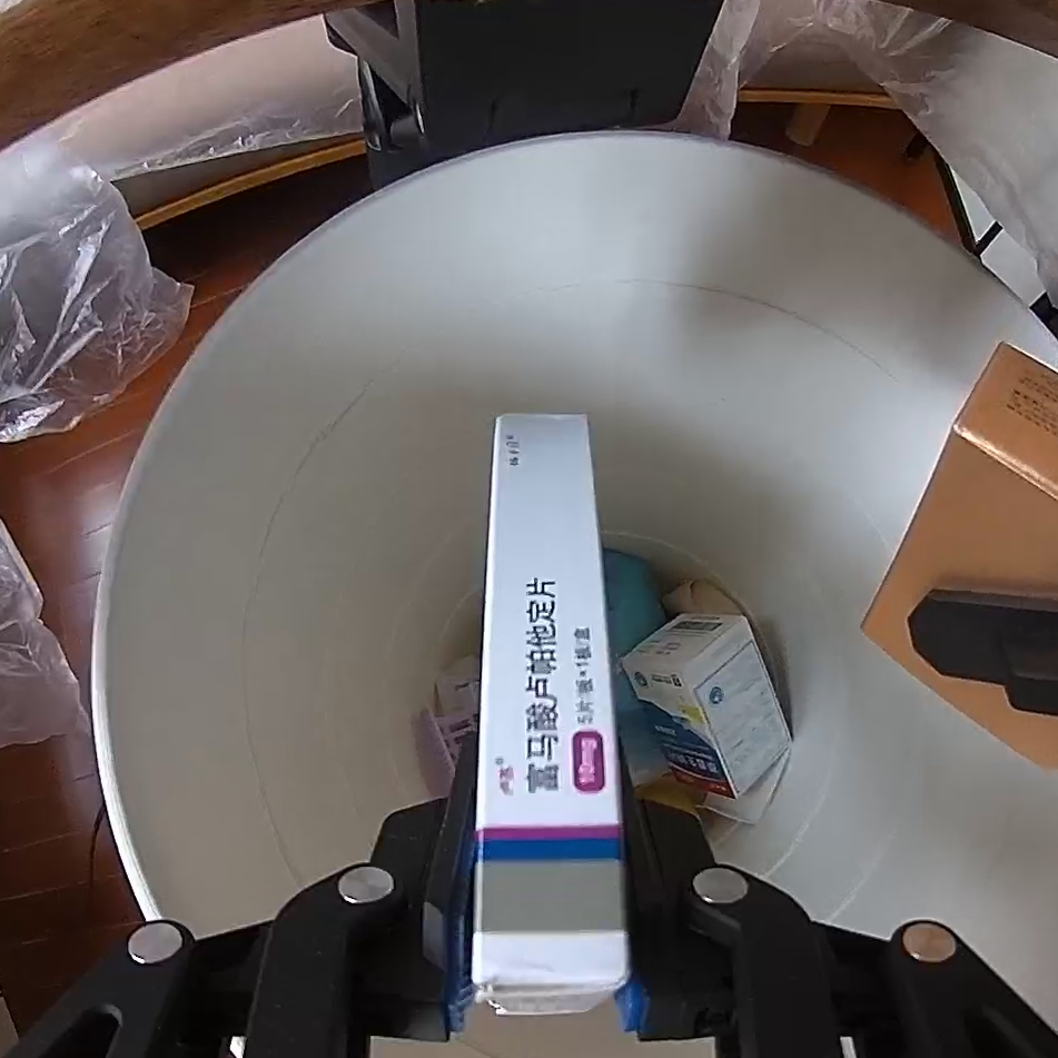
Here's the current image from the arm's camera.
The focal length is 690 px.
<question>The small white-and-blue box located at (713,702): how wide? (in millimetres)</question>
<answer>60 mm</answer>
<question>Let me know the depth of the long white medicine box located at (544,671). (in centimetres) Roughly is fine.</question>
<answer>8 cm</answer>
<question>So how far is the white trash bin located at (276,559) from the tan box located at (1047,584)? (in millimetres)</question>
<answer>182 mm</answer>
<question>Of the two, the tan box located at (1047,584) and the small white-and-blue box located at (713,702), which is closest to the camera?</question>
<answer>the tan box</answer>
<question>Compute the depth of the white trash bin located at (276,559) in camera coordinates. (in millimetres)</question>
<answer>181 mm</answer>
